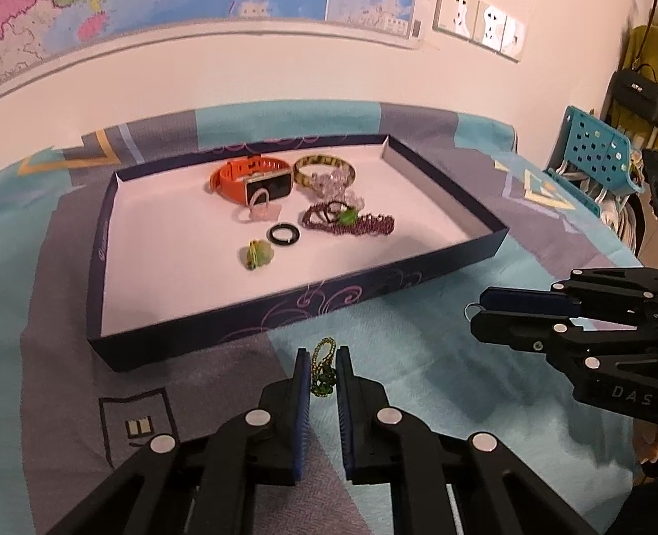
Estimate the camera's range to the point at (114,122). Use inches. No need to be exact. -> 11 in
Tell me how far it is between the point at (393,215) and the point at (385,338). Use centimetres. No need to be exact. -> 13 cm
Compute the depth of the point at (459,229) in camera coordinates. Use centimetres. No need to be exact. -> 27 cm
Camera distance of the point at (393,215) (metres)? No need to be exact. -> 0.26 m
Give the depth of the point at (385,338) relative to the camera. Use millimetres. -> 175 mm
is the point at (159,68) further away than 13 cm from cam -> yes
